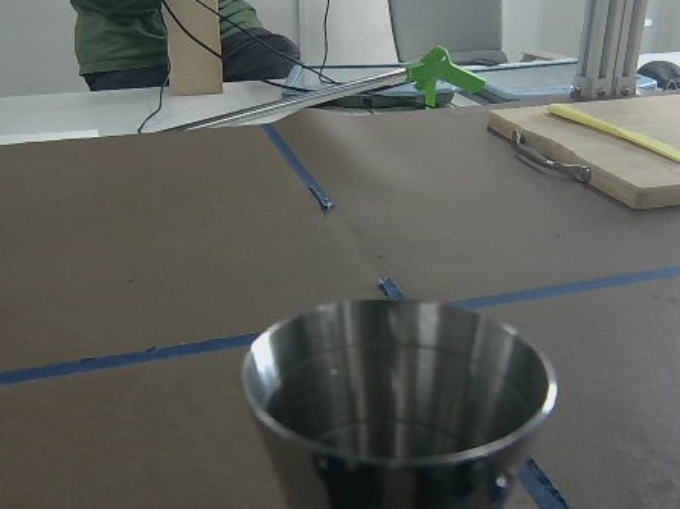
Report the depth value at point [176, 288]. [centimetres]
41.3 centimetres.
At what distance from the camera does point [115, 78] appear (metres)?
Estimated at 1.498 metres.
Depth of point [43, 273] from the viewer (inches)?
Roughly 17.0 inches from the viewpoint.
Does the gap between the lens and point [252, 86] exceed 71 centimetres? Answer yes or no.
Yes
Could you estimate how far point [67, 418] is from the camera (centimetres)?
Roughly 30.9 centimetres.
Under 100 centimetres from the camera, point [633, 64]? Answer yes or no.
Yes
